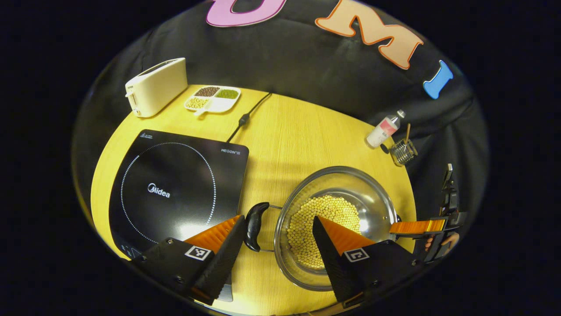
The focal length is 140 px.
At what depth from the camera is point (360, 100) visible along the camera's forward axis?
15.86 inches

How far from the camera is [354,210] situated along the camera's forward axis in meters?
0.248

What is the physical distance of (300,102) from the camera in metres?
0.440

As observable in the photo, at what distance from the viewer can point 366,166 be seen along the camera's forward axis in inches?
14.05

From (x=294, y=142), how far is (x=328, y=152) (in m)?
0.096

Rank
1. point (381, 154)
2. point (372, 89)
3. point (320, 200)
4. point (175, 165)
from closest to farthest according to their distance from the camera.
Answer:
point (175, 165) → point (320, 200) → point (372, 89) → point (381, 154)

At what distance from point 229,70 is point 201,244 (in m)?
0.491

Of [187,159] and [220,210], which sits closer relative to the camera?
[220,210]

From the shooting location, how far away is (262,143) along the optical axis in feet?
1.013

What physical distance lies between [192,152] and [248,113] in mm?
190

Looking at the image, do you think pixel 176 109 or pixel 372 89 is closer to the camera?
pixel 176 109

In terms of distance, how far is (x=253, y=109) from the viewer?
1.198 feet

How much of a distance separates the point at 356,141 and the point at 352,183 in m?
0.243

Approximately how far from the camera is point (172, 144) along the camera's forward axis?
0.628 ft

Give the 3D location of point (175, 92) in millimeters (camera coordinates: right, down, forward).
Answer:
(-330, -245, 292)

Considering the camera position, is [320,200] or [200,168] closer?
[200,168]

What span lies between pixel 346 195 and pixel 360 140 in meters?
0.272

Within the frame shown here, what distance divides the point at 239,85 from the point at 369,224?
0.580 m

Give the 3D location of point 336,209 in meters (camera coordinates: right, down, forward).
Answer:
(0.109, 0.106, 0.245)

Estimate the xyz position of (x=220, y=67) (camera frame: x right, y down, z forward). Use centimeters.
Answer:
(-19.3, -34.3, 32.1)

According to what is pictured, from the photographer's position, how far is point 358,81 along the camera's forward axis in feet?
1.095

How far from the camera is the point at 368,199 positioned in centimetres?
24.0

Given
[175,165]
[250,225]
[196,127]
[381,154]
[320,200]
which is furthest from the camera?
[381,154]
